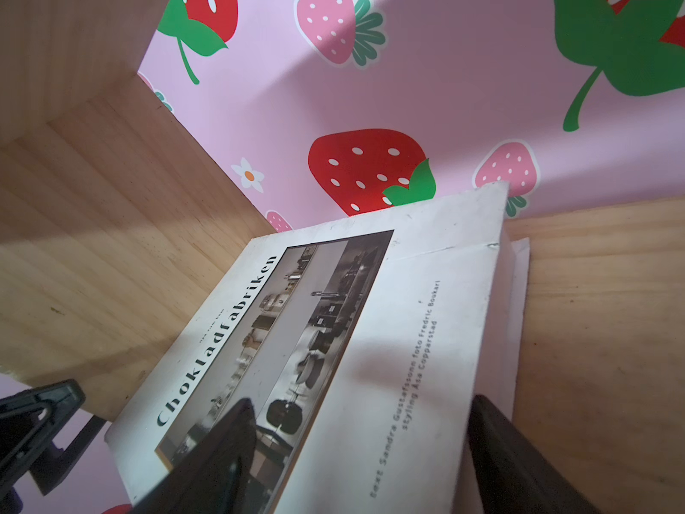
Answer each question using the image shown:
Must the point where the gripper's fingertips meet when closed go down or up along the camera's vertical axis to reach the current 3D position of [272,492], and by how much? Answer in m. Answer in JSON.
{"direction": "down", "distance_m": 0.033}

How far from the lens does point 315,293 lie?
6.73 inches

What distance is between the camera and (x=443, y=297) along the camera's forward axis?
119 millimetres

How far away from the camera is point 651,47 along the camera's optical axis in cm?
20.3

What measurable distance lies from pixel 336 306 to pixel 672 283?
0.142 m

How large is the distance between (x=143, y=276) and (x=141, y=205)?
1.90 inches

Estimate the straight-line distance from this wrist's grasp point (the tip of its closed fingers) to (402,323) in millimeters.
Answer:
41

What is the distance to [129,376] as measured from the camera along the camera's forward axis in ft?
0.686

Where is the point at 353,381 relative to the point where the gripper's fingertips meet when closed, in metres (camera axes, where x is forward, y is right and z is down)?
(0.025, -0.001, -0.001)

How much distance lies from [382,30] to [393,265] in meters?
0.247

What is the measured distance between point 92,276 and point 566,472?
26.4 cm

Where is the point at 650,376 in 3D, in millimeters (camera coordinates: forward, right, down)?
(94, 108, 39)

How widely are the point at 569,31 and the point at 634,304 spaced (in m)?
0.228

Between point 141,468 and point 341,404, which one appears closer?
point 341,404

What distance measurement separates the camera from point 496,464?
7.4cm

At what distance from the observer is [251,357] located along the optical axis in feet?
0.551

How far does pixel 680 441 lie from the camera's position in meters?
0.081

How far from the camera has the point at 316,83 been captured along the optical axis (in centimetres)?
34.3

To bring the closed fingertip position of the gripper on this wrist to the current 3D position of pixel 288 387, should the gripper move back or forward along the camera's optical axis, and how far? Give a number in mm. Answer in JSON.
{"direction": "forward", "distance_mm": 44}

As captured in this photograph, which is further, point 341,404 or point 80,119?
point 80,119

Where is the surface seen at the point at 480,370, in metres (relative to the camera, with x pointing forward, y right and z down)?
(0.098, 0.048, 0.037)

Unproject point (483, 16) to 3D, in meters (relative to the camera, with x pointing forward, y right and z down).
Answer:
(0.235, 0.121, -0.193)

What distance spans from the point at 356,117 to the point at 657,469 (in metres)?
0.355

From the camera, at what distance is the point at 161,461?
159mm

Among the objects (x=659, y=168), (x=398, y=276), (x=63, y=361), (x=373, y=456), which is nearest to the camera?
(x=373, y=456)

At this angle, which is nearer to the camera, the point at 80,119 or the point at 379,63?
the point at 80,119

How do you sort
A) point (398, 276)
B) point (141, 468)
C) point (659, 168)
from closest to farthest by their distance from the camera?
1. point (398, 276)
2. point (141, 468)
3. point (659, 168)
